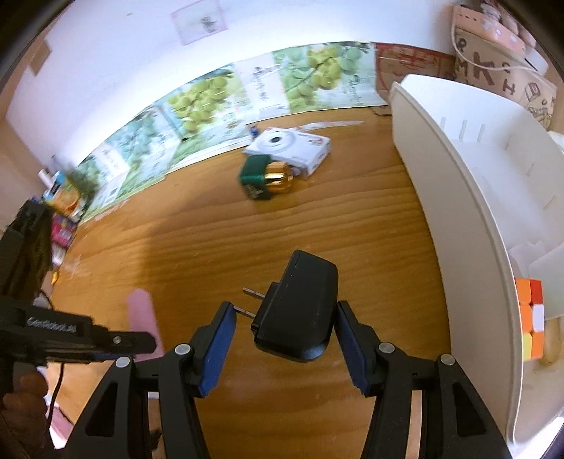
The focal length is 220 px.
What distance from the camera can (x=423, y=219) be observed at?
0.585 feet

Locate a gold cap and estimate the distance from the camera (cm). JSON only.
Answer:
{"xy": [269, 176], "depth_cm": 19.9}

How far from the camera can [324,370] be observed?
0.149 meters

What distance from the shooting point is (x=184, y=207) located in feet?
0.851

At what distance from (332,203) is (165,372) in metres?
0.196

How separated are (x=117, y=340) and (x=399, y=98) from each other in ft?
1.038

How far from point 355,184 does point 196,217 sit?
18.5 centimetres

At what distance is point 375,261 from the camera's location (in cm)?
17.6

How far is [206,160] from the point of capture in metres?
0.290

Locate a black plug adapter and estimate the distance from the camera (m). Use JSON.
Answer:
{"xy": [299, 310], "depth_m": 0.104}

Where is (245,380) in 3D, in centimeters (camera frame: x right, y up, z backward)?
(-3.3, -11.0, -15.8)

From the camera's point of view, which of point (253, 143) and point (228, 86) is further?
point (228, 86)

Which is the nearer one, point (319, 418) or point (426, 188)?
point (319, 418)

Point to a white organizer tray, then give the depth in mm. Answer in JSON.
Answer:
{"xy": [455, 198], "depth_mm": 105}

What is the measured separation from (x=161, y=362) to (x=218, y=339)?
30mm

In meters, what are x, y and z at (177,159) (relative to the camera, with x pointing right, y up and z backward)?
(-0.184, 0.154, -0.318)

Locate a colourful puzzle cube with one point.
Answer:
[532,317]

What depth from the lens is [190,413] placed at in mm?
46

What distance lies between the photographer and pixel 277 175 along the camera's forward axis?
19.9 centimetres

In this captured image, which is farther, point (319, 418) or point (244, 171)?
point (244, 171)

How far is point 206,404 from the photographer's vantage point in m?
0.153
